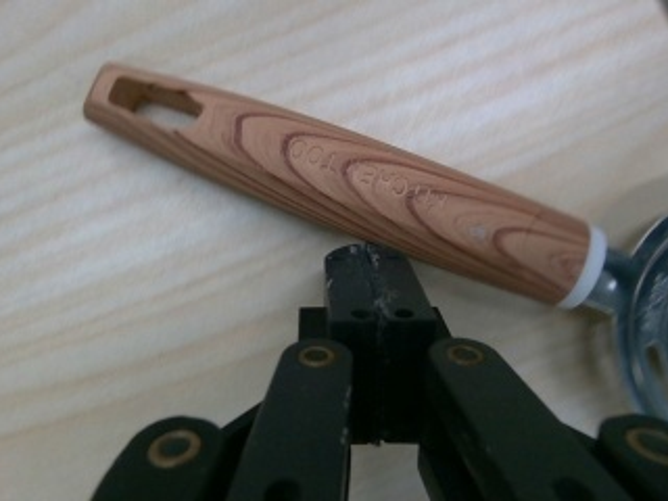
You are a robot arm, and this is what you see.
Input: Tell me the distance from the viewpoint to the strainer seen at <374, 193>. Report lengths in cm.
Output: 10.4
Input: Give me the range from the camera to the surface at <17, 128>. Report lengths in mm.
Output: 120
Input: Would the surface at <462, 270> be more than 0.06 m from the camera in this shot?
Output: Yes
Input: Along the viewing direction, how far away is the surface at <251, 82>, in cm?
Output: 12.2
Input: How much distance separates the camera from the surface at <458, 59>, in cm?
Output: 12.3
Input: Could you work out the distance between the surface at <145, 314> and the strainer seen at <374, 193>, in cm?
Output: 6.9
